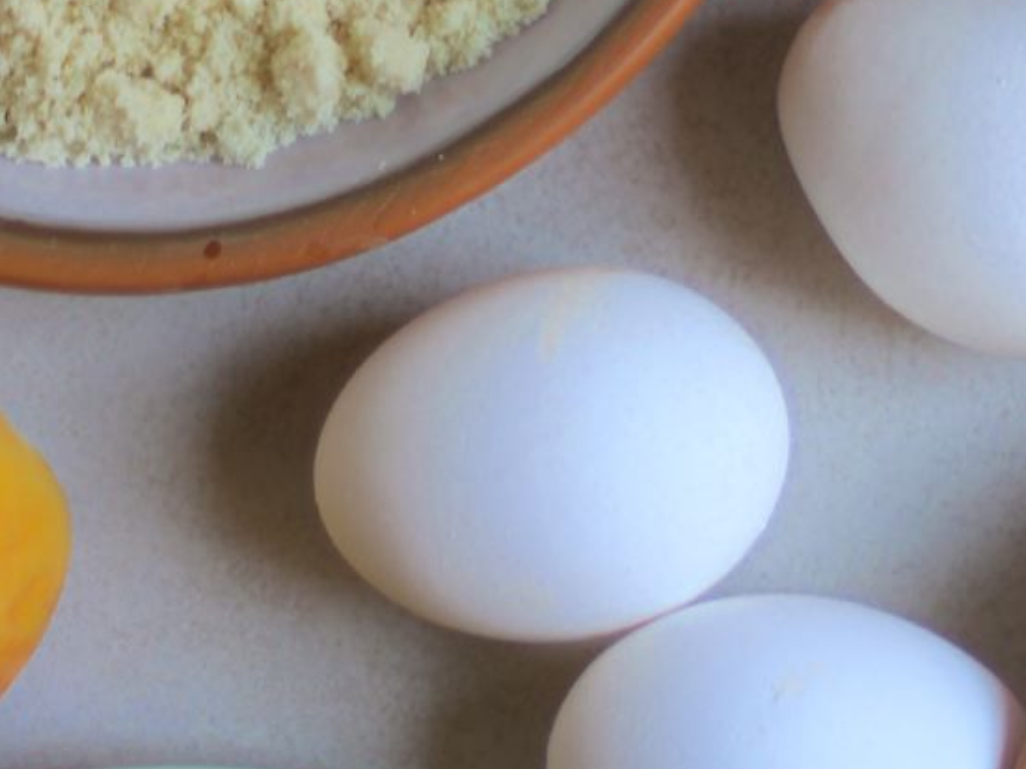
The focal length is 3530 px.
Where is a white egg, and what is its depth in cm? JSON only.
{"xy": [555, 453], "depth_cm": 41.6}
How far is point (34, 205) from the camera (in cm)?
41.8
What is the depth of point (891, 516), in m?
0.457
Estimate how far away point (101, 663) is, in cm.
45.5
